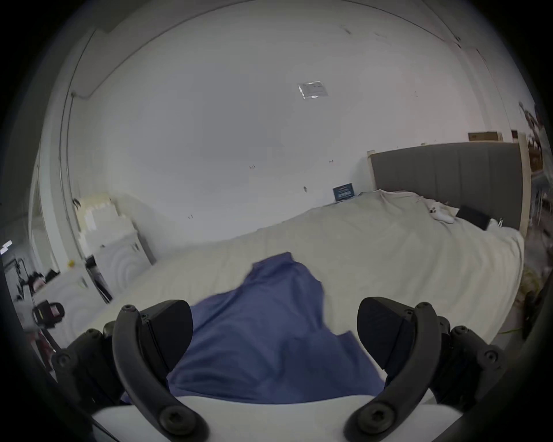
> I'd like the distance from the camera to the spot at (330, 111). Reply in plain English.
From the lens, the spot at (330, 111) is about 110.6 centimeters away.
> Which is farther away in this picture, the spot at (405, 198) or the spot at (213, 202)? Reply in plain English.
Between the spot at (405, 198) and the spot at (213, 202), the greater distance from the camera belongs to the spot at (213, 202).
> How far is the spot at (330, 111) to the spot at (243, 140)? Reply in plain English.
The distance of the spot at (330, 111) from the spot at (243, 140) is about 75.5 centimeters.
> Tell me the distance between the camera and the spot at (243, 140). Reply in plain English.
Along the camera's viewing axis, the spot at (243, 140) is 115.7 centimeters out.
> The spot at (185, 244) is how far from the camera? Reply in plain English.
From where the picture was taken, the spot at (185, 244) is about 134.3 centimeters away.
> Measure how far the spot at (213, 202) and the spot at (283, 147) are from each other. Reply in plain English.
The estimated distance from the spot at (283, 147) to the spot at (213, 202) is 70.3 centimeters.
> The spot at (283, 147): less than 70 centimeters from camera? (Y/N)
N
